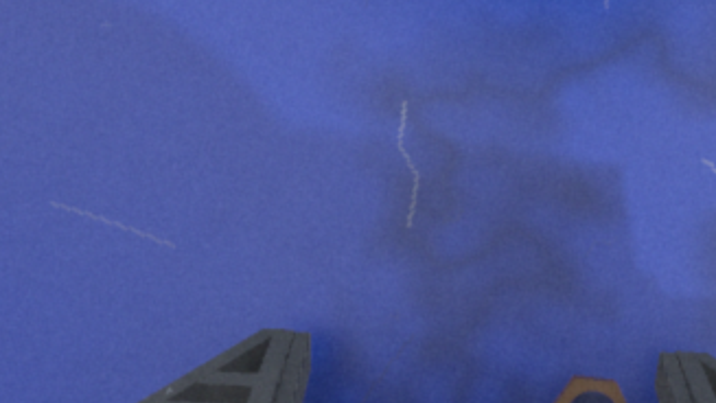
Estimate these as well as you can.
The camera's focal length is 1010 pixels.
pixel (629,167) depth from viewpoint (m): 0.136
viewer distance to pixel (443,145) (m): 0.141
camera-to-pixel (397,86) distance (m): 0.143
